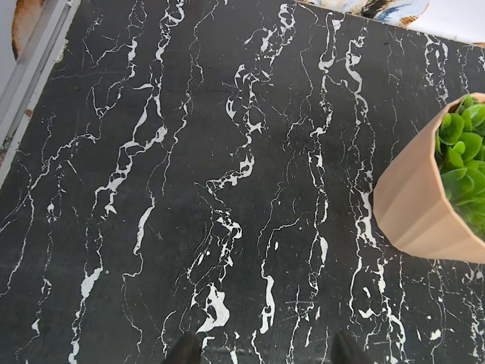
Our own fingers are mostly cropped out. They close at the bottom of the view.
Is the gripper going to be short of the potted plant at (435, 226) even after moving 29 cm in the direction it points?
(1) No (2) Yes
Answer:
1
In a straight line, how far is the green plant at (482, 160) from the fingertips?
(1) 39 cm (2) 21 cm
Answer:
2
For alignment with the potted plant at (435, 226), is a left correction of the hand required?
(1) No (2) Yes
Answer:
1
